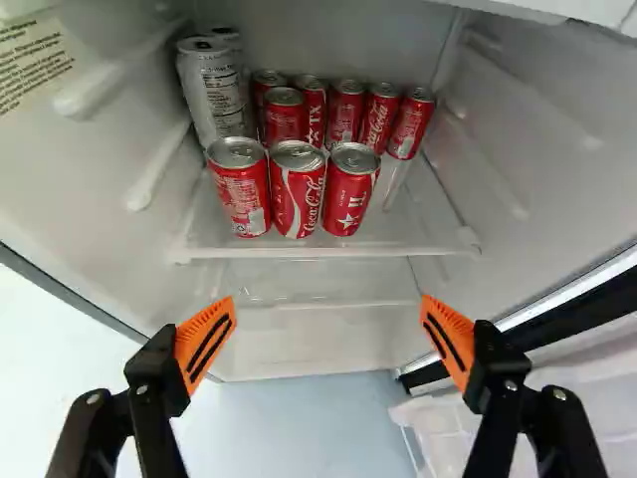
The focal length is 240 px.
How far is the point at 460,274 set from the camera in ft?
1.209

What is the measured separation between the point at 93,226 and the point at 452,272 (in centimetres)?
43.5

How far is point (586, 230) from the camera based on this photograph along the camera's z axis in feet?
0.674

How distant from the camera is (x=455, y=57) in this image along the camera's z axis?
1.171 ft

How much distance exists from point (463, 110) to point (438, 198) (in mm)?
134

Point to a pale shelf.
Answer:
(332, 252)

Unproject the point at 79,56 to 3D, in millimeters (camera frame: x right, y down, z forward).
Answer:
(-165, -128, 148)

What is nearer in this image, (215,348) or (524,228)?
(215,348)

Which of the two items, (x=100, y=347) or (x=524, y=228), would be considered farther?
(x=100, y=347)

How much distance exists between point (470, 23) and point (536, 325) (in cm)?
40.8

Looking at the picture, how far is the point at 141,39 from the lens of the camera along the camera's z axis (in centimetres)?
20.9

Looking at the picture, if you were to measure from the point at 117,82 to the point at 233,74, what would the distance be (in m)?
0.121

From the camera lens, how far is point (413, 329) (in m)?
0.513

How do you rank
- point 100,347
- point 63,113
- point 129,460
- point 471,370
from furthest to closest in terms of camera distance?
1. point 100,347
2. point 129,460
3. point 63,113
4. point 471,370

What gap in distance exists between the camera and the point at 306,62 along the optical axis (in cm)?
35.5

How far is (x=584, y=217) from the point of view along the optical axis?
20.6 cm

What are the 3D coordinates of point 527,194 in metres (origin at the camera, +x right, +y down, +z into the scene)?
(0.219, -0.059, 0.259)

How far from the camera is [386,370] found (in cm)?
60.0
